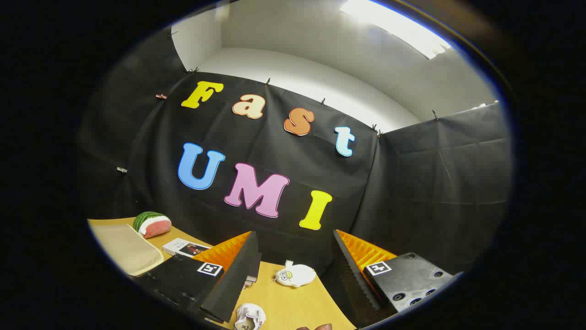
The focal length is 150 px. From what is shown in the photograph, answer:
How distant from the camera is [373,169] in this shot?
1033 mm

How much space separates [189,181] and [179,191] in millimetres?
114

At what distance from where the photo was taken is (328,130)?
1.019m

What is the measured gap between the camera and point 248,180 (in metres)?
0.866

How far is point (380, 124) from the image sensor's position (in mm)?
1247

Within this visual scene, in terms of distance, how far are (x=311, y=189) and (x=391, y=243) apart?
0.676 meters

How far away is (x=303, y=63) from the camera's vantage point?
119.1 cm

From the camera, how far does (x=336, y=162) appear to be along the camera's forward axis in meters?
1.008

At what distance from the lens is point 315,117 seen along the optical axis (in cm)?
100.9

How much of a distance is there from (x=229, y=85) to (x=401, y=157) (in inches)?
54.94

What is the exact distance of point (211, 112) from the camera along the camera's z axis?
854 mm

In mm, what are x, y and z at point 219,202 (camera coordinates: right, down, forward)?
(-479, 219, 811)

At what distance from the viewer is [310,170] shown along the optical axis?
955 mm

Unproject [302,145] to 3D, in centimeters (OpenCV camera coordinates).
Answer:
(3.1, -19.3, 96.5)

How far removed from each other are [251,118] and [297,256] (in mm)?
1109

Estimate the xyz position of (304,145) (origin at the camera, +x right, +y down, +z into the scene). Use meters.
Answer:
(0.046, -0.187, 0.968)

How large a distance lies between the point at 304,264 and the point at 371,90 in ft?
6.681

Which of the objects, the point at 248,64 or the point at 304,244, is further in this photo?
the point at 248,64

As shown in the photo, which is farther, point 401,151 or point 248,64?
point 248,64

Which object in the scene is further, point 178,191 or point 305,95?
point 305,95

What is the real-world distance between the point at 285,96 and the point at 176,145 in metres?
0.882
